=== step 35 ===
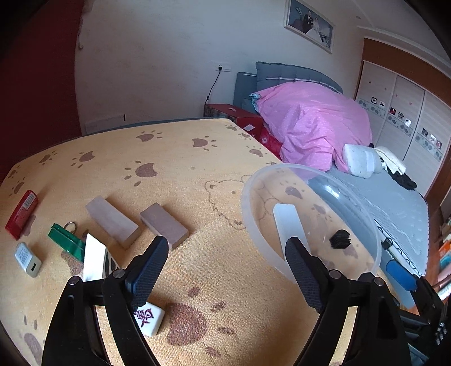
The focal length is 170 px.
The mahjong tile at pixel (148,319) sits 4.0 in from the camera.
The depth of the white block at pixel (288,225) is 8.2 in.
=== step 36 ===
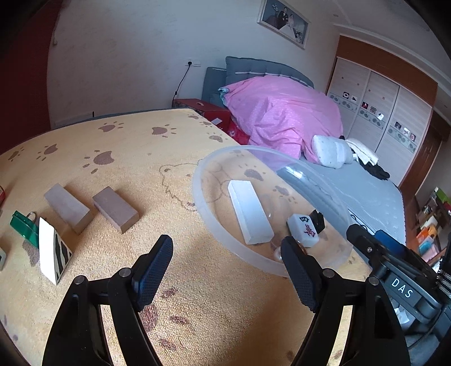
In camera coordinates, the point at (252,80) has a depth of 57.4 in.
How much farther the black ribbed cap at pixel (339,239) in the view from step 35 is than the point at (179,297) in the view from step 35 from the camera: 2.2 in.
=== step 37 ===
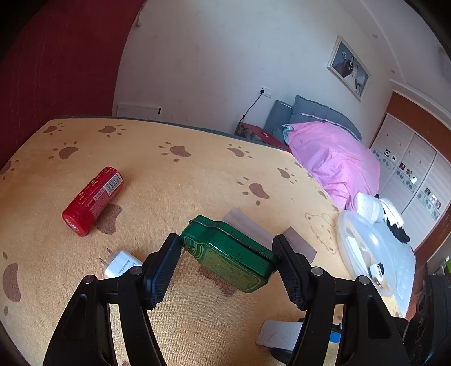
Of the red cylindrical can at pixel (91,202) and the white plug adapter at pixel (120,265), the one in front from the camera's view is the white plug adapter.
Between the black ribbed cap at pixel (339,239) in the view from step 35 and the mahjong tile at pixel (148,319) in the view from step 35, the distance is 9.5 in.
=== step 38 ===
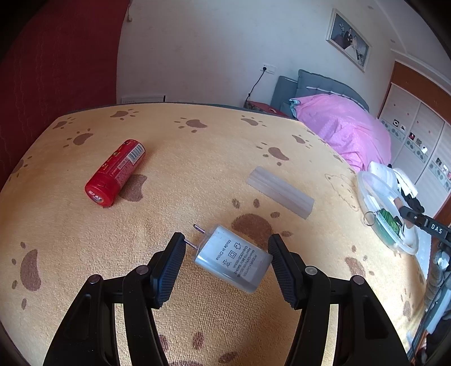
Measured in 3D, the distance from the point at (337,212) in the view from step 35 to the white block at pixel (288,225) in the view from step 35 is 5.3 in.
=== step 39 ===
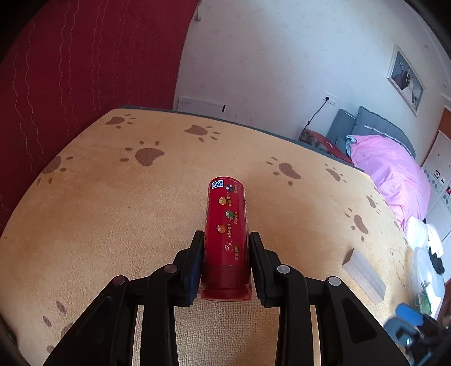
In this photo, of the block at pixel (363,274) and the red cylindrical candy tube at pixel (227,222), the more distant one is the block.
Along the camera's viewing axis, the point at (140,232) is 5.5 in out.
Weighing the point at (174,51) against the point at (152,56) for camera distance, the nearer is the point at (152,56).
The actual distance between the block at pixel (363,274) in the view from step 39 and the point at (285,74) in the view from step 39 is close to 61.5 in.
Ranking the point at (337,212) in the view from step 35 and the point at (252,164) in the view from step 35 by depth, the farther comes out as the point at (252,164) in the view from step 35.
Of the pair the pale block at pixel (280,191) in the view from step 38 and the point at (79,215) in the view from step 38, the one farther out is the pale block at pixel (280,191) in the view from step 38.
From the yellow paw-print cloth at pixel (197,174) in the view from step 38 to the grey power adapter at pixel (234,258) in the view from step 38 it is 5.3 in.
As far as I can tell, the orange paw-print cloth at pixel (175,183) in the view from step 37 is 9.8 in from the camera.
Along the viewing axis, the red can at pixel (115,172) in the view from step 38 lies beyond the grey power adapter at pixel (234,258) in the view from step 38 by 2.1 in.
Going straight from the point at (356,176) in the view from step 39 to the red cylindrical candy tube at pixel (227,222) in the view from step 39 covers 18.3 in.
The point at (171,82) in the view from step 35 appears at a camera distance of 51.1 in.
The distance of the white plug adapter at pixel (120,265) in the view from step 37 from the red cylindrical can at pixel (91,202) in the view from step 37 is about 3.0 in.
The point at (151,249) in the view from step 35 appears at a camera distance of 3.6 in.
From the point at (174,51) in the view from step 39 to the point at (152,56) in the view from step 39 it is 20.2 in.
